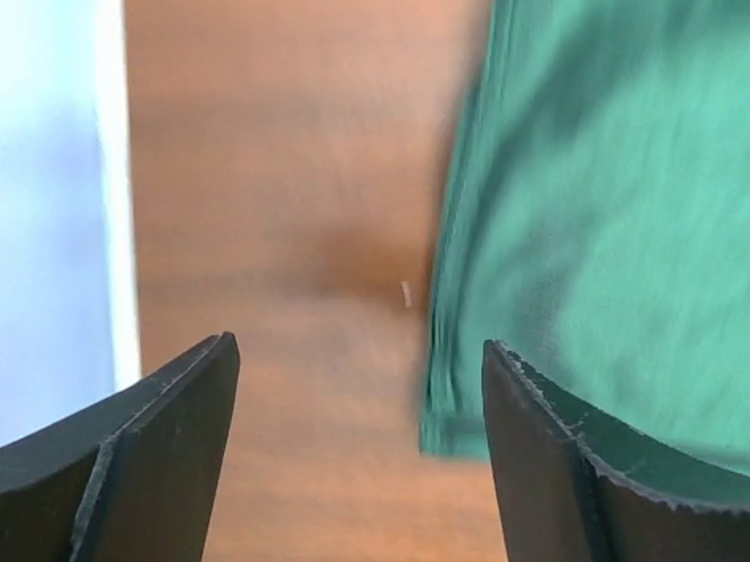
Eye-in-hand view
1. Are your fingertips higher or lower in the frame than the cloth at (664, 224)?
lower
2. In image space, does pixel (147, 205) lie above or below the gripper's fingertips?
above
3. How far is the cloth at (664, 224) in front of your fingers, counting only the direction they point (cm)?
6.3
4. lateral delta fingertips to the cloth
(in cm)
right 10.1
